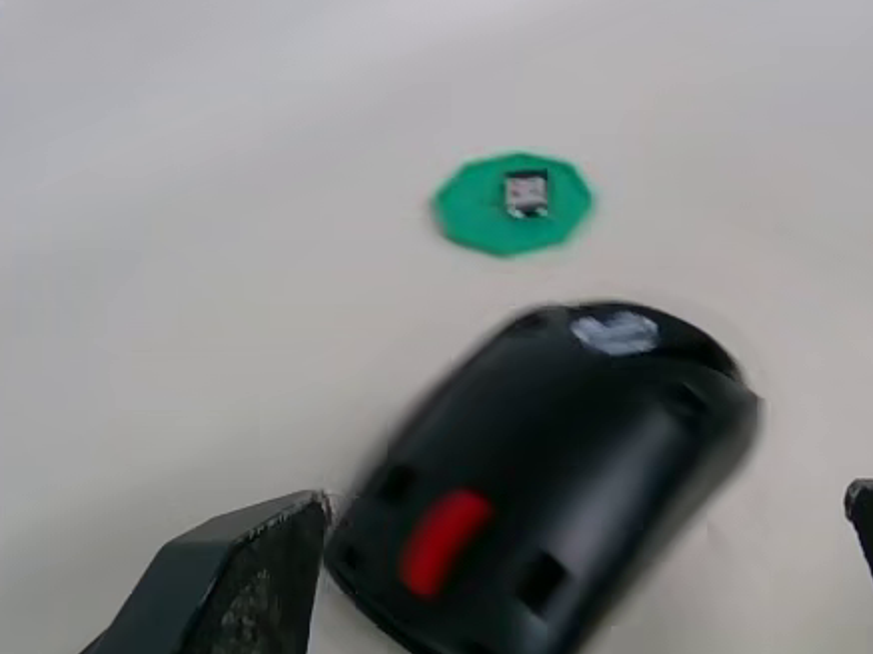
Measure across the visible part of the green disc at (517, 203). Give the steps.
Actual size ≈ 4.8 cm
Edges: (439, 220), (587, 188)
Size in pixels = sqrt((587 - 439)^2 + (220 - 188)^2) = 151 px
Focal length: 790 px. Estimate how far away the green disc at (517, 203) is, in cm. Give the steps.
Depth = focal length * actual size / size in pixels = 790 * 4.8 / 151 = 25.1 cm
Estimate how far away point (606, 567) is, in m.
0.144
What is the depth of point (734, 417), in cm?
16.5
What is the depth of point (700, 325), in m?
0.211
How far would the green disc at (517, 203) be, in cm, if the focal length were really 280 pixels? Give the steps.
Depth = focal length * actual size / size in pixels = 280 * 4.8 / 151 = 8.9 cm
